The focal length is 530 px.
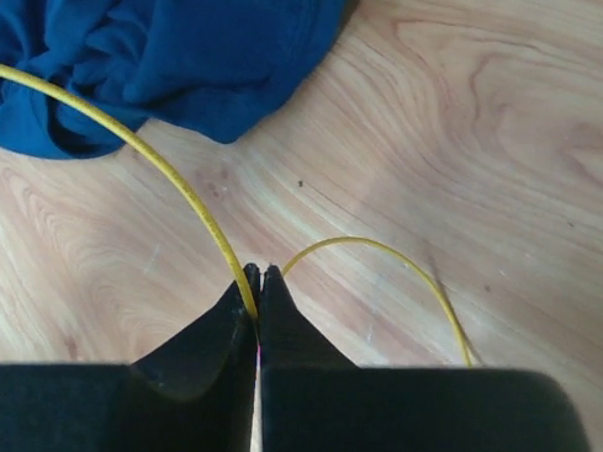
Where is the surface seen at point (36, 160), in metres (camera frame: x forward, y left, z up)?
(0.393, 0.202, 0.050)

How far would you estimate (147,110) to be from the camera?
27.5cm

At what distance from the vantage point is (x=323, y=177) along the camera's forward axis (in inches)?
9.05

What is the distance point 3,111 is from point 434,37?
307 millimetres

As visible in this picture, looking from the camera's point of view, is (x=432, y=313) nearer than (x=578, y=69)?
No

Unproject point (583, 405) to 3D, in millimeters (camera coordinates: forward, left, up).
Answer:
(167, -87, -56)

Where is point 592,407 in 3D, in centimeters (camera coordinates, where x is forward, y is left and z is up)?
(16.6, -8.9, -5.5)

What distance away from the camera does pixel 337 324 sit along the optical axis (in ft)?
0.733

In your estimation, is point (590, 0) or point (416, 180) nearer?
point (590, 0)

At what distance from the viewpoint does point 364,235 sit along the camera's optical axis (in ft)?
0.710

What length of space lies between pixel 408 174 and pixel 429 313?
53 mm

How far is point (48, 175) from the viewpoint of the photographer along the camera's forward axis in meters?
0.379

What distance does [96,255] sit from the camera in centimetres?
33.6

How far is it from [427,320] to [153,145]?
18.7cm

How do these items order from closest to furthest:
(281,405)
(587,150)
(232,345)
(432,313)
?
(281,405) < (232,345) < (587,150) < (432,313)

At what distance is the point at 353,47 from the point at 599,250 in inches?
4.82

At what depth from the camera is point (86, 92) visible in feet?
1.011

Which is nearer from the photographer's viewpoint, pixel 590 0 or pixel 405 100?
pixel 590 0

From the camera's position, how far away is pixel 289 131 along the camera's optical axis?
24.2 centimetres

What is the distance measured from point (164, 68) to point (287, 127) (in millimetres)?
66

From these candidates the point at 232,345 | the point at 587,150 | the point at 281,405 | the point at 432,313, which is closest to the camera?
the point at 281,405

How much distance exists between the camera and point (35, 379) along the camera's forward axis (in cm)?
3.3

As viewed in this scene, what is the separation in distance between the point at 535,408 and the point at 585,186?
0.157 m
